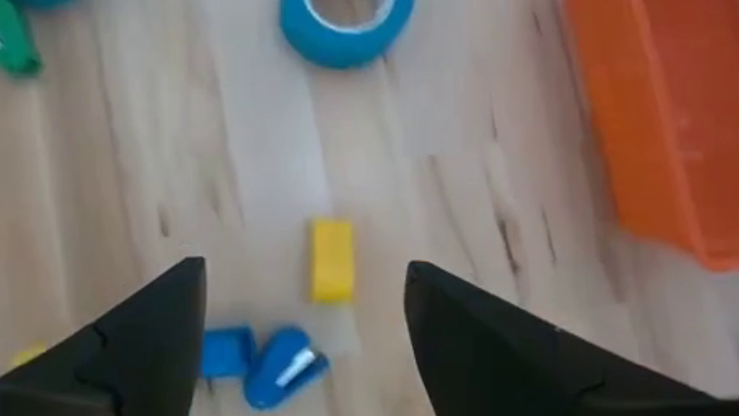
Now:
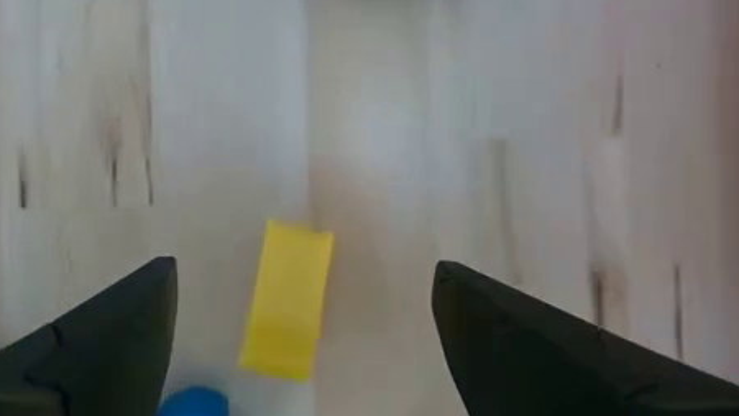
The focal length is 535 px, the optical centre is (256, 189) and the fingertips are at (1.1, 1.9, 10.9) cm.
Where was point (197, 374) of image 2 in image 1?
[284, 317]
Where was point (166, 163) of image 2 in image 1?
[247, 201]
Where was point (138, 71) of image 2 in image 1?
[222, 149]
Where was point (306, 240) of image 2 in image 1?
[336, 226]
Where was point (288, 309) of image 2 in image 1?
[334, 266]
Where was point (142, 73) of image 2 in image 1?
[224, 150]
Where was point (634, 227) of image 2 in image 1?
[516, 191]
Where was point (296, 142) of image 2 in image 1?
[319, 175]
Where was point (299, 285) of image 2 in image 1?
[338, 251]
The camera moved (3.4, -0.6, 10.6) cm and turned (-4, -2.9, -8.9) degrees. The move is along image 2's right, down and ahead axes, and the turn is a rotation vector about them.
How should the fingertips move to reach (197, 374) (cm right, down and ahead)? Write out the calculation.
In image 1: (284, 317)
Lens distortion: small
Without the rotation = (284, 317) rotated by (4, 2.9, 8.9) degrees = (293, 283)
Shift in x = 293 − 197 = 96 px
Pixels from centre = 293 − 256 = 37 px
Depth = (focal length × move right − pixels from centre × move ahead) ÷ shift = (535 × 3.4 − 37 × 10.6) ÷ 96 = (1819 − 392.2) ÷ 96 = 1426.8 ÷ 96 = 14.9 cm
Right of the camera = (x − centre x) × depth ÷ focal length = (197 − 256) × 14.9 ÷ 535 = -1.6 cm
Down from the camera = (y − centre y) × depth ÷ focal length = (374 − 189) × 14.9 ÷ 535 = 5.2 cm
From the fingertips = (right, down, depth) − fingertips = (-1.6, 5.2, 14.9) − (1.1, 1.9, 10.9) = (-2.7, 3.3, 4.0) cm
Would closing now pinch that exact spot? no
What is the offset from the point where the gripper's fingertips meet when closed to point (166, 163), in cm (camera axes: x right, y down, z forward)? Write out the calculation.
In image 1: (247, 201)
Lens distortion: small
Without the rotation = (247, 201) rotated by (4, 2.9, 8.9) degrees = (275, 164)
Shift in x = 275 − 166 = 109 px
Pixels from centre = 275 − 256 = 19 px
Depth = (focal length × move right − pixels from centre × move ahead) ÷ shift = (535 × 3.4 − 19 × 10.6) ÷ 109 = (1819 − 201.4) ÷ 109 = 1617.6 ÷ 109 = 14.8 cm
Right of the camera = (x − centre x) × depth ÷ focal length = (166 − 256) × 14.8 ÷ 535 = -2.5 cm
Down from the camera = (y − centre y) × depth ÷ focal length = (163 − 189) × 14.8 ÷ 535 = -0.7 cm
From the fingertips = (right, down, depth) − fingertips = (-2.5, -0.7, 14.8) − (1.1, 1.9, 10.9) = (-3.6, -2.6, 3.9) cm
Would closing now pinch that exact spot? no
